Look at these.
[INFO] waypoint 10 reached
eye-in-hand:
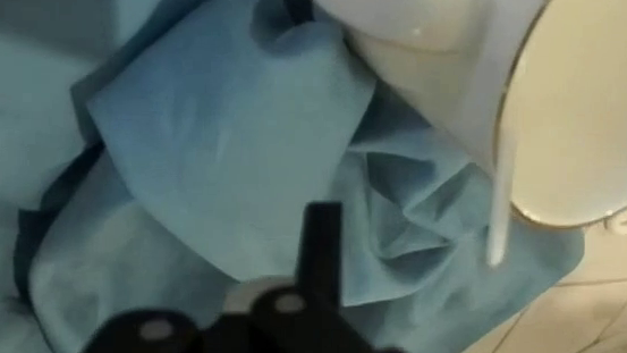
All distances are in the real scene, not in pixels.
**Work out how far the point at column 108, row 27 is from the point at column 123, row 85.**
Just about 1.5 centimetres.

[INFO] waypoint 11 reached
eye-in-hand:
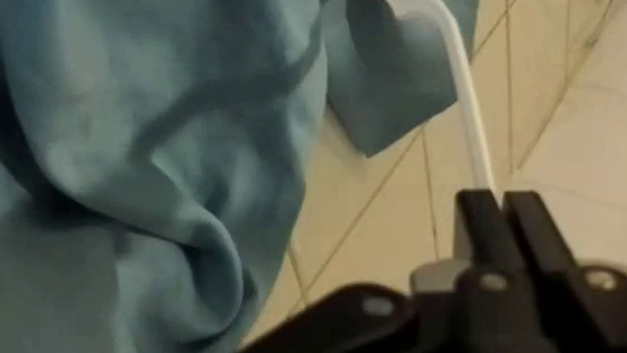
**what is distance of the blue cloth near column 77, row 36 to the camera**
Depth: 17.6 centimetres.

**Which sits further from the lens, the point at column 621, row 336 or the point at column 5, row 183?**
The point at column 5, row 183, it's more distant.

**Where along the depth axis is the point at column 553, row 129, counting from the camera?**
60.4 centimetres.

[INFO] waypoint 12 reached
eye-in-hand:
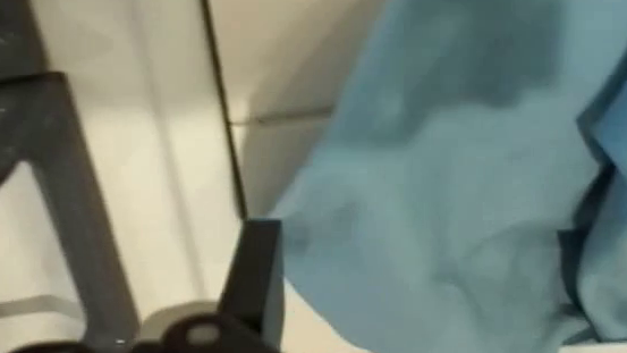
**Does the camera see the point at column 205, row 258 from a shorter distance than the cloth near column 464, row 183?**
No

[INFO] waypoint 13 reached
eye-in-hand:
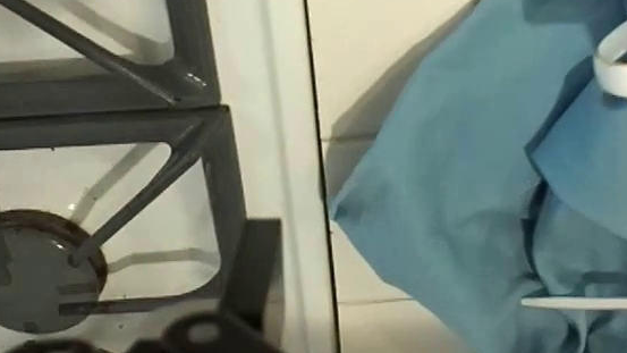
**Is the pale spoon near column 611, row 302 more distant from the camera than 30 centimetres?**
Yes

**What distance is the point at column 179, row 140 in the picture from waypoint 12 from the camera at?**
26.5 centimetres from the camera.

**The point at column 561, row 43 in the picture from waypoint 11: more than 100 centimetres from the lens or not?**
No

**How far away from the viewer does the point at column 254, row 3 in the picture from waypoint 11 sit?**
21.8 centimetres, roughly.

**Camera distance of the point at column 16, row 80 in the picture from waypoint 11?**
It's 17.4 centimetres away.

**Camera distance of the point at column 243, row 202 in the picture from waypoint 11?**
About 25.0 centimetres from the camera.

